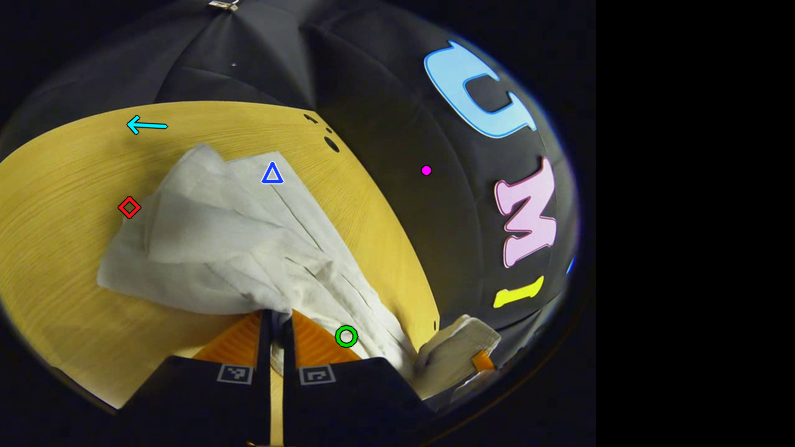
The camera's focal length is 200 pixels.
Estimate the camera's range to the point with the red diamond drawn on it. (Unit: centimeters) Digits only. 10.2
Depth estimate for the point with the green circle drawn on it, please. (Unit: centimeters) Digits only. 17.2
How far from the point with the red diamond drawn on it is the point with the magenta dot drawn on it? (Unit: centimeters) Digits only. 60.9
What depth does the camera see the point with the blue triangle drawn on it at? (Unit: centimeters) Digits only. 22.0
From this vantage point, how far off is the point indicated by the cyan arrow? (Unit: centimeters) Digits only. 11.6
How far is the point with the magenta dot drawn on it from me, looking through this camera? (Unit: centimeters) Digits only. 45.0
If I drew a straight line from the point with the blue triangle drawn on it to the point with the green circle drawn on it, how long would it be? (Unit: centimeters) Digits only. 22.0
